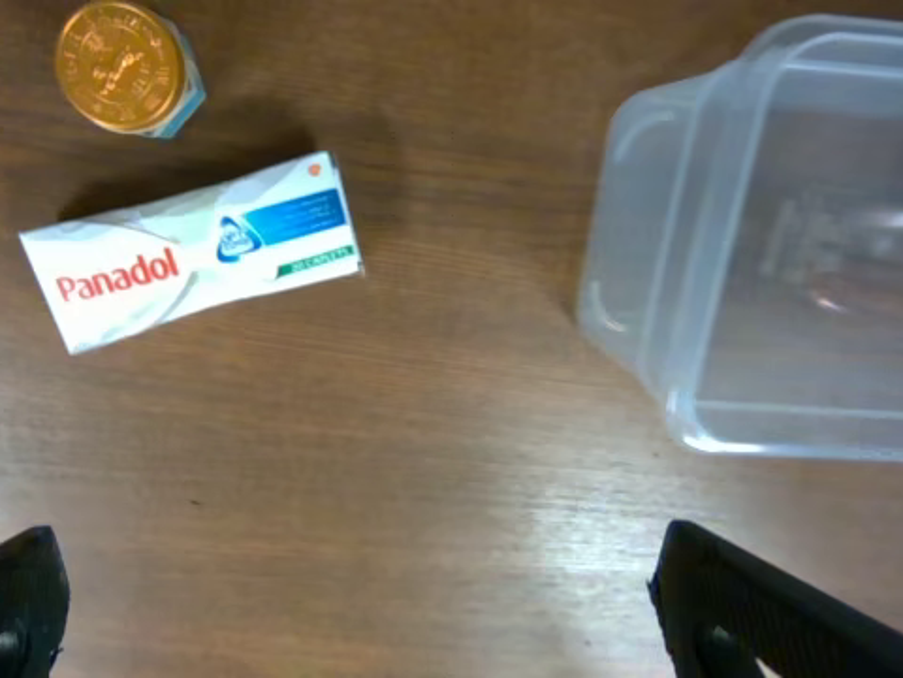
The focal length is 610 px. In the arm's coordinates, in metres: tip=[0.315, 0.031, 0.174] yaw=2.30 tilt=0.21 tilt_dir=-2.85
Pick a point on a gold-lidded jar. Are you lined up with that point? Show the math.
Gold-lidded jar: at (128, 76)
Where the gripper would land: (329, 304)
Gap right in the image ≈ -0.064 m
Gap up in the image ≈ 0.086 m
Image right, in the arm's axes = (cos(yaw), sin(yaw)) = (cos(2.30), sin(2.30)) = (-0.666, 0.746)
Image up, in the arm's axes = (-sin(yaw), cos(yaw)) = (-0.746, -0.666)
Move = gap right × image right + gap up × image up = -0.064 × (-0.666, 0.746) + 0.086 × (-0.746, -0.666) = (-0.022, -0.105) m
Goal = tip + move = (0.315, 0.031) + (-0.022, -0.105) = (0.293, -0.074) m
Length of the move = √((-0.022)² + (-0.105)²) = 0.107 m
Lined up (within 0.02 m)? 0.107 ≥ 0.02, so no
